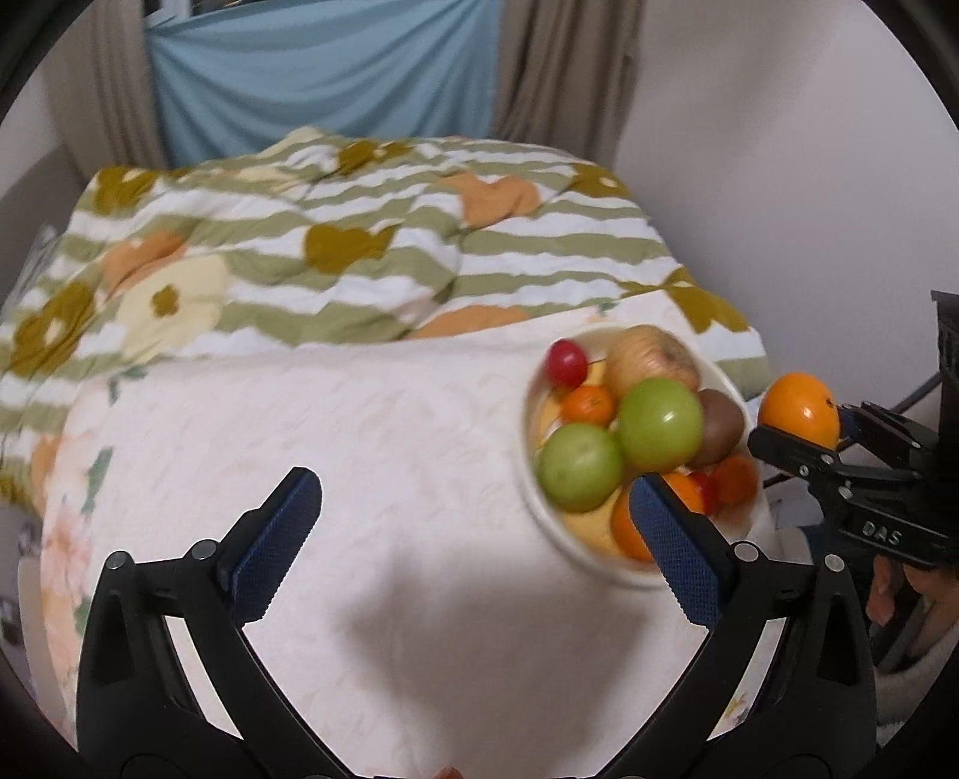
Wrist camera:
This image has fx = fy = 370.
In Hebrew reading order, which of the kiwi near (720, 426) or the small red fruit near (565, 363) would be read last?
the small red fruit
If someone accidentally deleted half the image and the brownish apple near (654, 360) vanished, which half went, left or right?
right
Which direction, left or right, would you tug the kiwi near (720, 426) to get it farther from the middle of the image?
right
